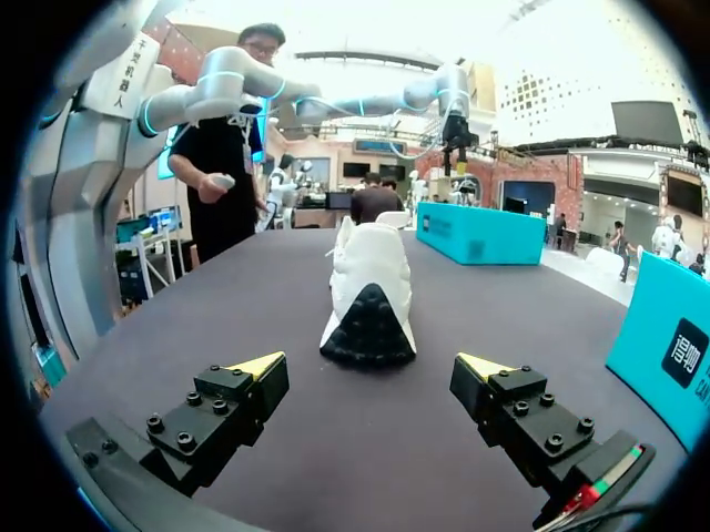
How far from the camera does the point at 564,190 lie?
444.9 centimetres

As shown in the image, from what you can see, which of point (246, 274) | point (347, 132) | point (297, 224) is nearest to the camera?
point (246, 274)

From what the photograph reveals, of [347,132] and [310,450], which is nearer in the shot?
[310,450]

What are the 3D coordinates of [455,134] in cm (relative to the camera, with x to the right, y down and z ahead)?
(24.1, -39.7, 55.8)

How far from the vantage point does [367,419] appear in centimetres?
14.2

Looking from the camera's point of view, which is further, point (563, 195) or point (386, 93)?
point (563, 195)

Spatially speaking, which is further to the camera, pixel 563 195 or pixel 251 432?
pixel 563 195

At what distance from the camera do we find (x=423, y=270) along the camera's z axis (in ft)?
1.58

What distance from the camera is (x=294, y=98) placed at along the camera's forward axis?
1.899 ft

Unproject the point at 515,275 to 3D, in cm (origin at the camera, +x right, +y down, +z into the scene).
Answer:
(33.6, 0.7, 47.4)

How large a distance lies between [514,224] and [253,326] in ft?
2.01

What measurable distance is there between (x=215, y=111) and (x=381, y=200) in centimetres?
181.6

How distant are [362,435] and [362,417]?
0.054 ft

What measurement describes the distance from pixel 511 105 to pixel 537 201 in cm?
300.2

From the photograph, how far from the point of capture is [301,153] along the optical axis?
20.713ft

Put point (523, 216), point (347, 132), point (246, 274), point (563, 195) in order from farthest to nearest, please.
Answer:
point (347, 132) > point (563, 195) > point (523, 216) > point (246, 274)

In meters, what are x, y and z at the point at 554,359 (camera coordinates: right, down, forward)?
(0.203, 0.097, 0.188)

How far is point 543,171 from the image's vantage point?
4869 millimetres

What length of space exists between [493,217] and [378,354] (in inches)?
18.73

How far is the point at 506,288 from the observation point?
39.4 cm

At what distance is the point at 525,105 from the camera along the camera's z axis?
431.6 centimetres

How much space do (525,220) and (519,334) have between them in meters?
0.42

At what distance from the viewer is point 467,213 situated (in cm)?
50.2
